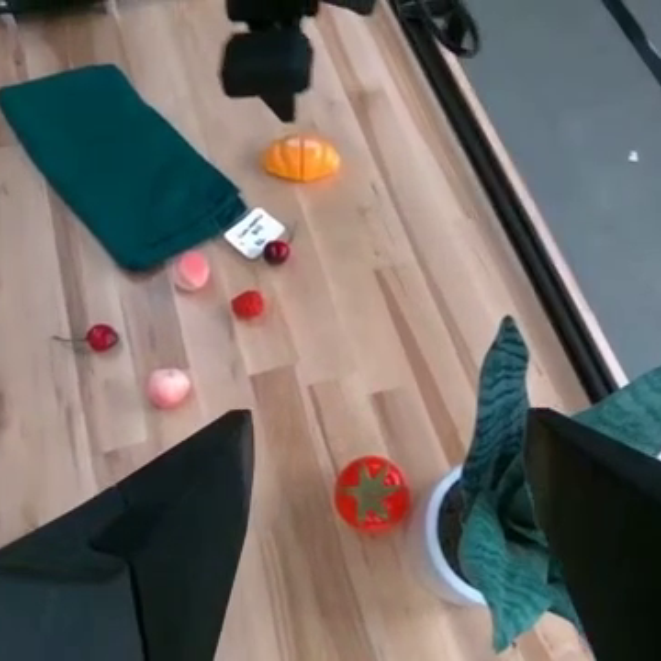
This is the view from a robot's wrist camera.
### If x runs from the photo's left edge rightward, is the tomato at pixel (371, 496)'s x minus the small white tag at pixel (257, 230)'s x positive?
Yes.

### With y pointing up, when moving the mouse from the tomato at pixel (371, 496) to the small white tag at pixel (257, 230), is the vertical offset negative or positive?
Positive.

### From the camera's view, to catch the small white tag at pixel (257, 230) before it topples sideways into the tomato at pixel (371, 496), put the support on its right or left side?
Right.

### Cropping slivers off the image's upper edge, which object is lost sooner, the tomato at pixel (371, 496) or the small white tag at pixel (257, 230)?
The small white tag.

